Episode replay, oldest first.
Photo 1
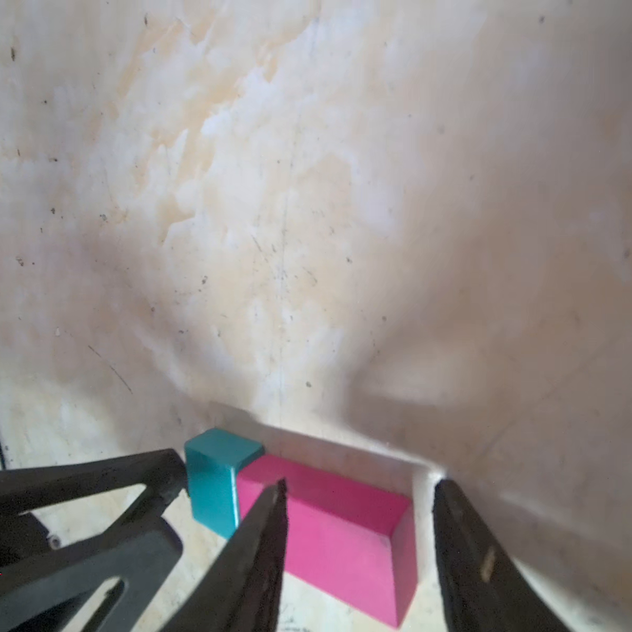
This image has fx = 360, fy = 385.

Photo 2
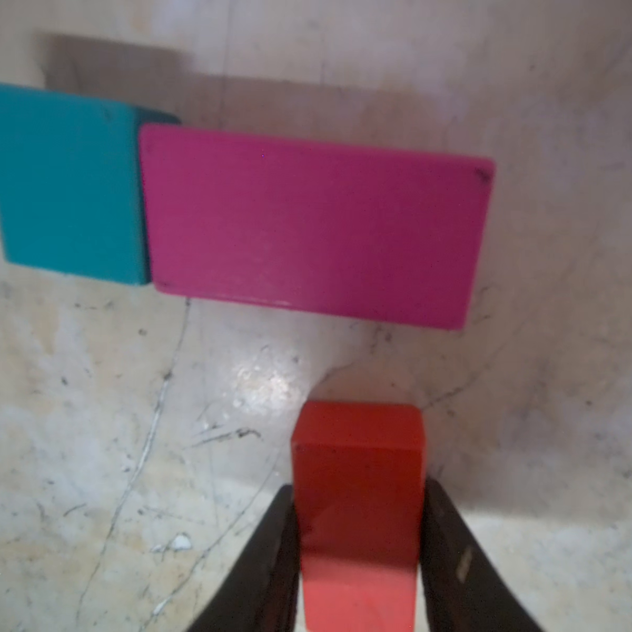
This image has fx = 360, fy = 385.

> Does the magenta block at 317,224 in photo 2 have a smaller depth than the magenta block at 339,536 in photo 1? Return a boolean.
True
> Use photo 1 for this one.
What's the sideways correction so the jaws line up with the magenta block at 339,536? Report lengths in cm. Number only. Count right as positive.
-0.5
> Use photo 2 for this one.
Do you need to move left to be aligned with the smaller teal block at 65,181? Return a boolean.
True
